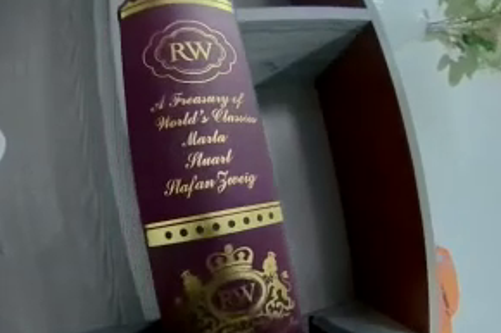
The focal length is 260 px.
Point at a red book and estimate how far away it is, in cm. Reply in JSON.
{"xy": [208, 202], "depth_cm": 7.6}
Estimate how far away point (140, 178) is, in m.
0.079
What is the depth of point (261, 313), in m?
0.076
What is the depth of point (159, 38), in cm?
7.8
